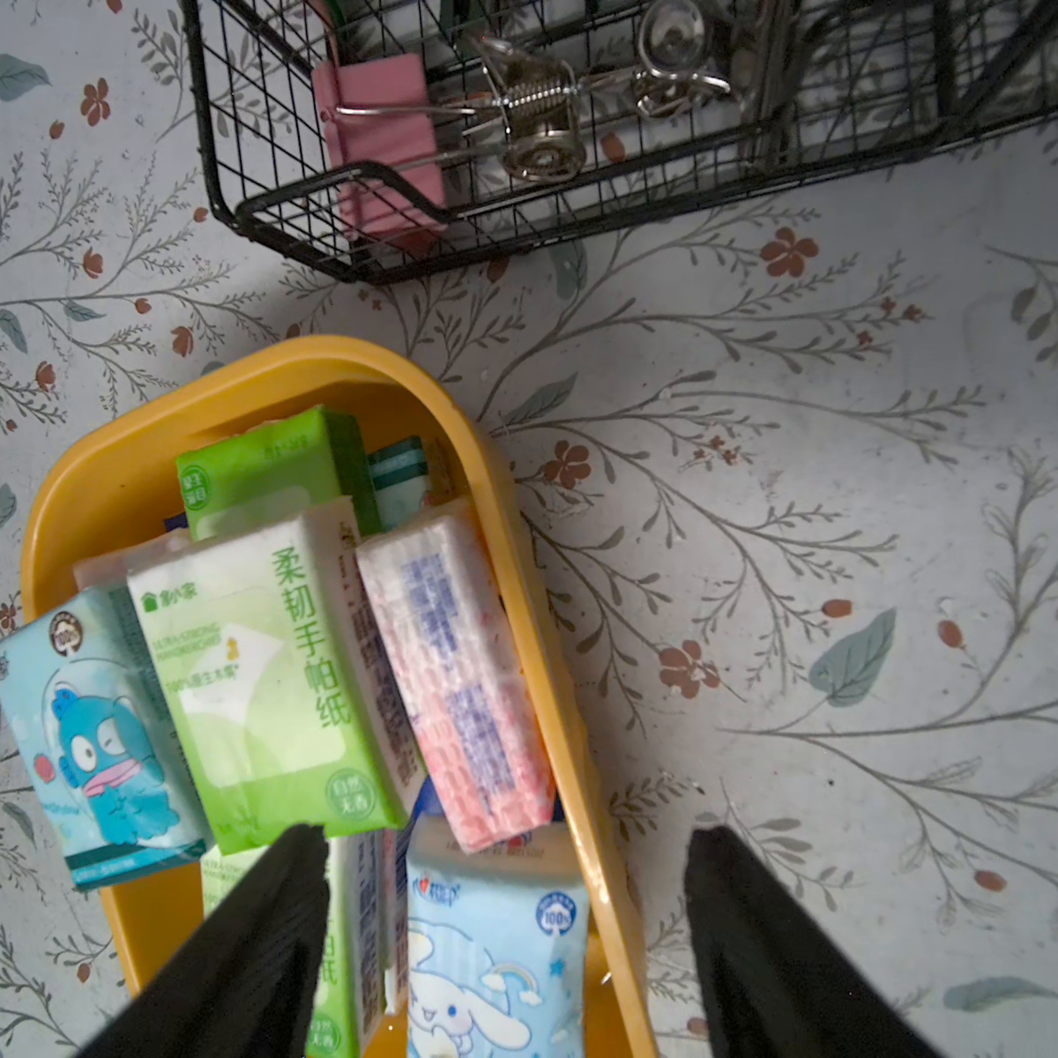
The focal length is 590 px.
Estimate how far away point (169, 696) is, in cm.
15.3
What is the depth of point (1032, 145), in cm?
16.7
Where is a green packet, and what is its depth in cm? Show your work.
Location: (260, 629)
Opposite edges: (237, 536), (330, 836)
Size in the image = √((330 - 237)² + (836 - 536)²) = 314 px
Physical size ≈ 7.3 cm
Depth = focal length · physical size / size in the image = 590 · 7.3 / 314 = 13.7 cm
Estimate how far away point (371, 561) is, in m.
0.144
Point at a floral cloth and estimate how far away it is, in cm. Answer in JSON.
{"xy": [954, 475], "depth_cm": 17.9}
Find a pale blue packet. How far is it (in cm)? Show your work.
Location: (84, 707)
Opposite edges: (51, 611), (142, 876)
Size in the image = √((142 - 51)² + (876 - 611)²) = 280 px
Physical size ≈ 7.2 cm
Depth = focal length · physical size / size in the image = 590 · 7.2 / 280 = 15.2 cm
